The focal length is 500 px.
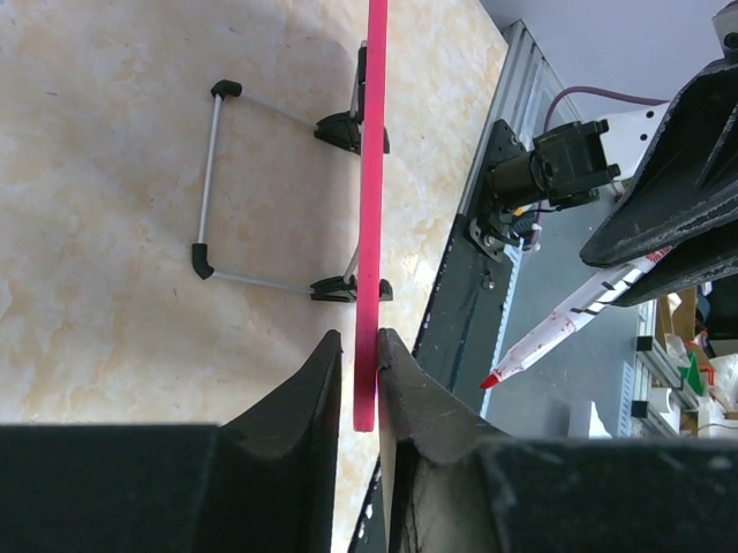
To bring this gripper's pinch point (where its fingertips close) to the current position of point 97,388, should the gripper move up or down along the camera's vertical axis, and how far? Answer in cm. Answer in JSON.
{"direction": "down", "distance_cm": 4.9}

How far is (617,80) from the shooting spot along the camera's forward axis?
0.805m

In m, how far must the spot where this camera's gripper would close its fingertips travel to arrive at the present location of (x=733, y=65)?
0.151

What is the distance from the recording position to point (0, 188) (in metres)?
0.276

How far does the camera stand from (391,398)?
0.095 m

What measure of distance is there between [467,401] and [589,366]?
31.1cm

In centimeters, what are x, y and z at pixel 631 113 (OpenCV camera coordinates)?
(26.2, -16.3, 50.0)

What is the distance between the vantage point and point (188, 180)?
14.05 inches

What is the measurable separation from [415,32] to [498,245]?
0.271 meters

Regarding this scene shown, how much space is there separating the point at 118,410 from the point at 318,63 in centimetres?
34.2

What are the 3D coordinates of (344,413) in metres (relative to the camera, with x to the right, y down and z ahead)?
(-0.021, 0.117, 0.426)

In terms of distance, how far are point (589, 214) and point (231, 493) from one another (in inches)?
35.24

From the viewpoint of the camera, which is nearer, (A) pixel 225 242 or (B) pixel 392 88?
(A) pixel 225 242

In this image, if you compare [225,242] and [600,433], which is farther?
[600,433]

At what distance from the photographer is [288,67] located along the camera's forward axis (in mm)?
437

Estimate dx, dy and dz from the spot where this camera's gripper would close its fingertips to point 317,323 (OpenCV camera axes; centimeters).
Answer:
(-4.1, 2.0, 27.1)

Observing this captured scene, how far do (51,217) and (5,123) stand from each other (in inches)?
2.28

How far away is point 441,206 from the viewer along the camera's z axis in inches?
22.24

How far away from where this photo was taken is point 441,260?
21.74 inches

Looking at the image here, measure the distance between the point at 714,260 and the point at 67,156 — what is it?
0.336 metres

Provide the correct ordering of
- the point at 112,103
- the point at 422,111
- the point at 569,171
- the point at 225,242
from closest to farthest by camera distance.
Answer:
the point at 112,103 < the point at 225,242 < the point at 569,171 < the point at 422,111

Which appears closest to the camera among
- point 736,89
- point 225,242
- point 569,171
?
point 736,89

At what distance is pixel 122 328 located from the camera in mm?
312

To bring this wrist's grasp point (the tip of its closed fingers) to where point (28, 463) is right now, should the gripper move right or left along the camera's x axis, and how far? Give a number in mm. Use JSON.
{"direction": "left", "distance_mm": 21}

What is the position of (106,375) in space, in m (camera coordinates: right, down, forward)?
(-0.161, 0.060, 0.301)

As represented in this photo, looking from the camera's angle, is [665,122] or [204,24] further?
[204,24]

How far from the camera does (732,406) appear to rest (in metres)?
2.677
